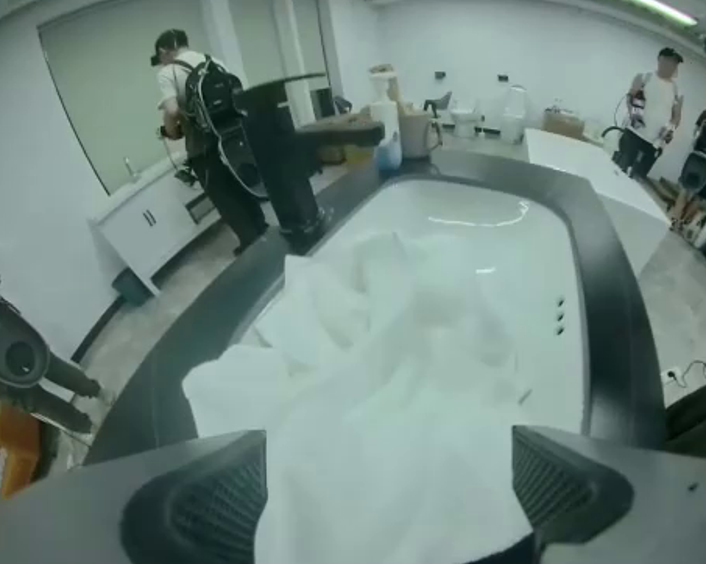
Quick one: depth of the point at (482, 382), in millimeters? 145
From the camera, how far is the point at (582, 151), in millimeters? 1233
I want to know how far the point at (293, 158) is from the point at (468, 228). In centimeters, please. 23.7
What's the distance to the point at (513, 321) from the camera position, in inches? 7.2
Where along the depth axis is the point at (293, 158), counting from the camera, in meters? 0.275
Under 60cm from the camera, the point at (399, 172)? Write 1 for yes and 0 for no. 1
